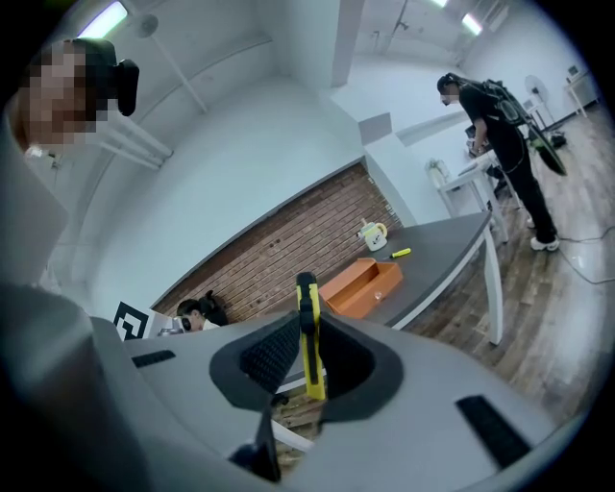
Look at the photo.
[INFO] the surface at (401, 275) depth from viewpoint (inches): 16.2
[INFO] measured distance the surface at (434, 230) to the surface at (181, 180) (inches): 79.4
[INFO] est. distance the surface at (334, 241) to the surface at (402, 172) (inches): 34.0
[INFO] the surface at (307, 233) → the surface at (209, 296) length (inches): 39.7
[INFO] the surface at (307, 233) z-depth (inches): 48.5
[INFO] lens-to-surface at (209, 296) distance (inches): 41.9
